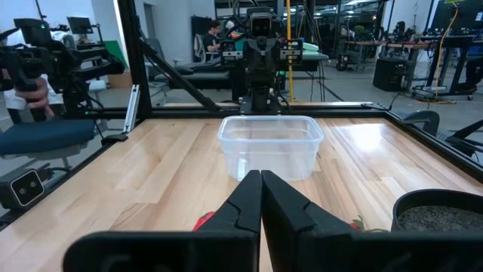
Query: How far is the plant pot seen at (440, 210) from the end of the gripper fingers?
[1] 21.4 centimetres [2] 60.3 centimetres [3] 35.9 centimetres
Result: [1] 21.4 centimetres
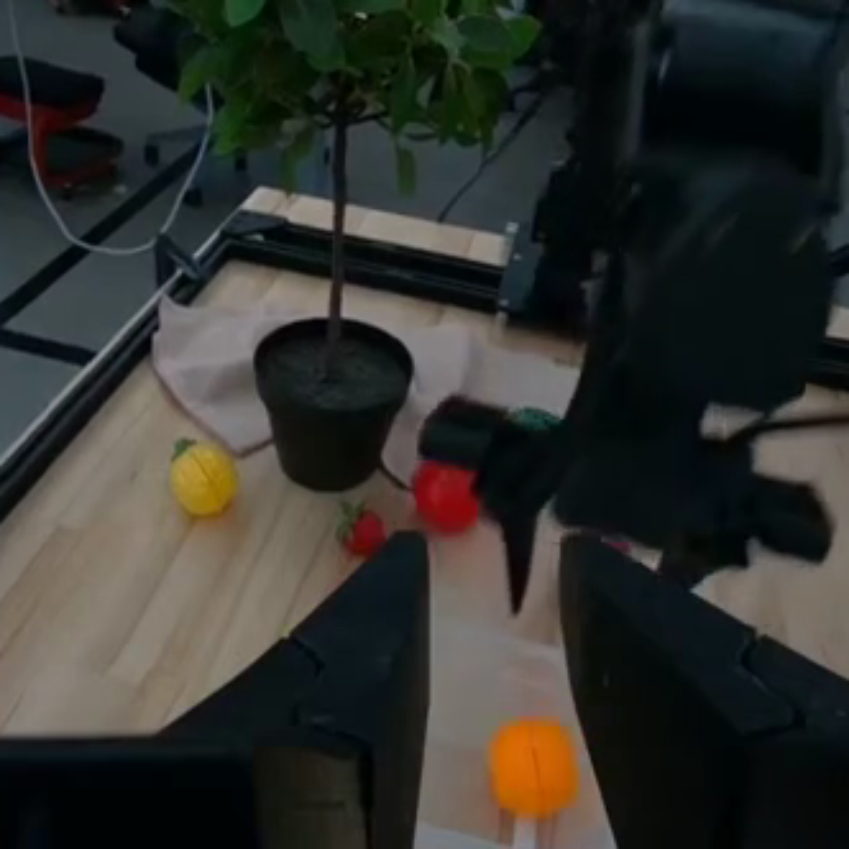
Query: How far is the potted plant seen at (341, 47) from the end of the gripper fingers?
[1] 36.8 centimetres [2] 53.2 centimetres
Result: [1] 36.8 centimetres
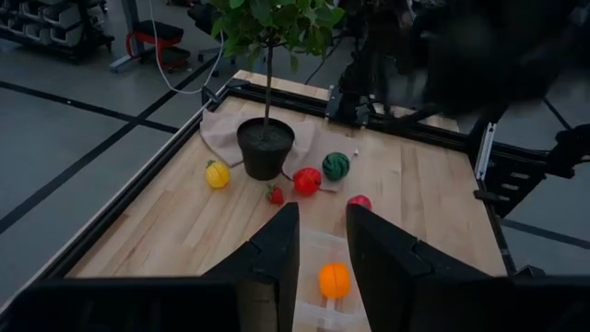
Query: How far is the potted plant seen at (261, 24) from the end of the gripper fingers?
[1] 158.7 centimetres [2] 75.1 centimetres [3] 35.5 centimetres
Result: [3] 35.5 centimetres
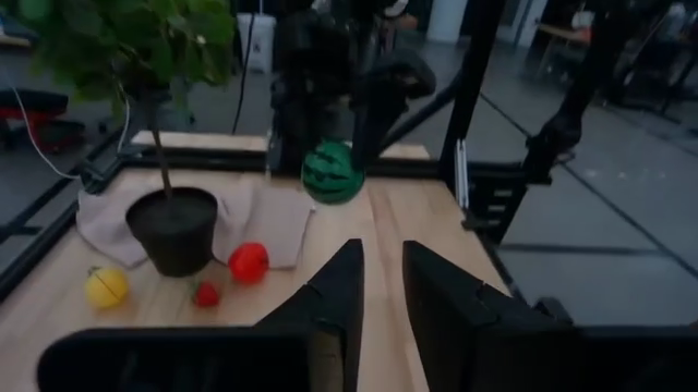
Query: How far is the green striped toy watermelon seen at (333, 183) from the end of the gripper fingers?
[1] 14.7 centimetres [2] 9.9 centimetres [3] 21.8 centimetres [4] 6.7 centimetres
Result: [3] 21.8 centimetres
